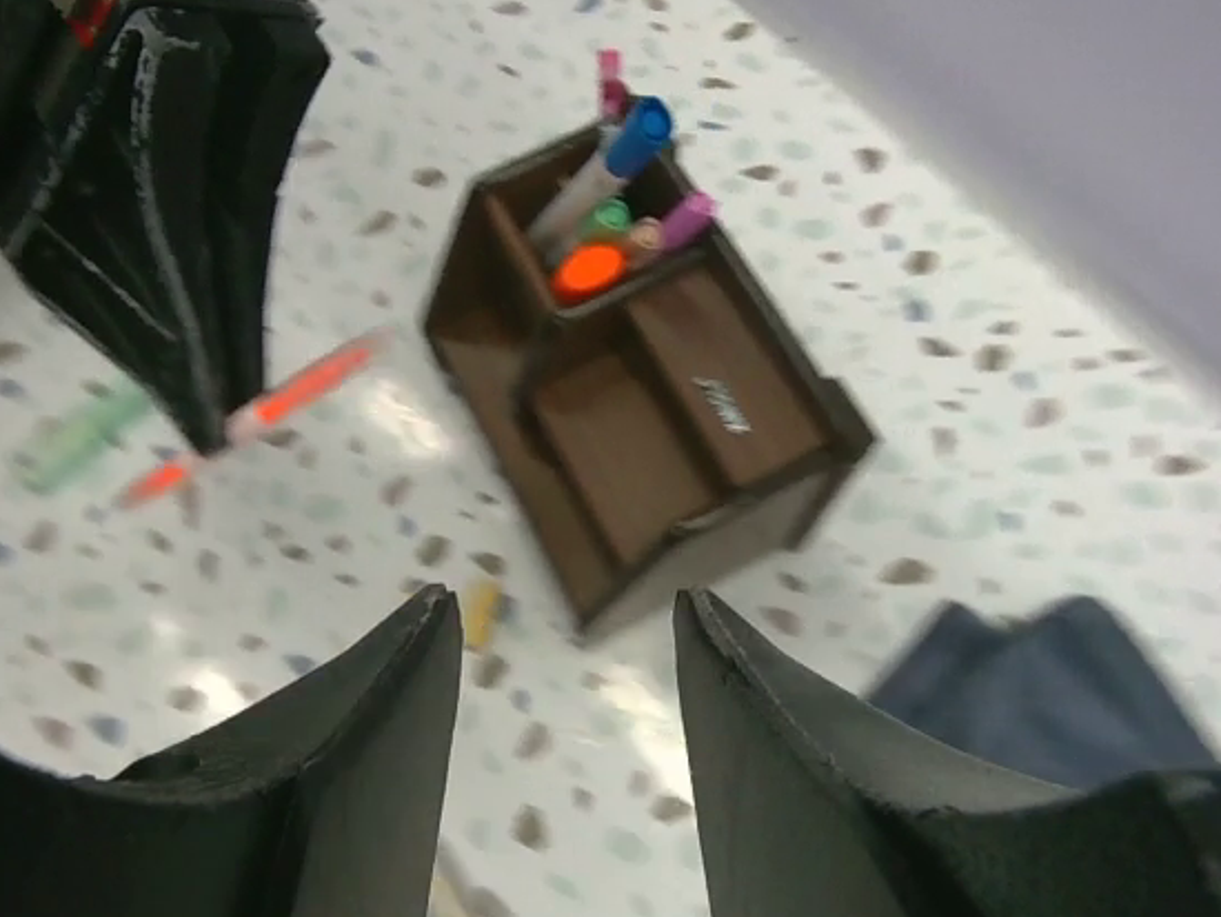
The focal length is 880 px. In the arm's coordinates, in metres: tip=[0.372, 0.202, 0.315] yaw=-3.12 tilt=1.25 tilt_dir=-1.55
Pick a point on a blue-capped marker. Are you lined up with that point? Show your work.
Blue-capped marker: at (647, 132)
Where the gripper would land if it went straight down: (574, 757)
Error right in the image ≈ 0.026 m
Error up in the image ≈ 0.184 m
Image right, in the arm's axes = (cos(yaw), sin(yaw)) = (cos(-3.12), sin(-3.12)) = (-1.000, -0.022)
Image up, in the arm's axes = (-sin(yaw), cos(yaw)) = (0.022, -1.000)
Move = error right × image right + error up × image up = 0.026 × (-1.000, -0.022) + 0.184 × (0.022, -1.000) = (-0.022, -0.185) m
Goal = tip + move = (0.372, 0.202) + (-0.022, -0.185) = (0.350, 0.017) m
Distance to move = √((-0.022)² + (-0.185)²) = 0.186 m
Lined up (within 0.02 m)? 0.186 ≥ 0.02, so no
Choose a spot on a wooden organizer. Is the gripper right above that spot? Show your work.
Wooden organizer: at (611, 402)
Where the gripper would land if it went straight down: (574, 757)
Error right in the image ≈ 0.017 m
Error up in the image ≈ 0.145 m
Image right, in the arm's axes = (cos(yaw), sin(yaw)) = (cos(-3.12), sin(-3.12)) = (-1.000, -0.022)
Image up, in the arm's axes = (-sin(yaw), cos(yaw)) = (0.022, -1.000)
Move = error right × image right + error up × image up = 0.017 × (-1.000, -0.022) + 0.145 × (0.022, -1.000) = (-0.014, -0.145) m
Goal = tip + move = (0.372, 0.202) + (-0.014, -0.145) = (0.358, 0.057) m
Distance to move = √((-0.014)² + (-0.145)²) = 0.146 m
Lined up (within 0.02 m)? 0.146 ≥ 0.02, so no
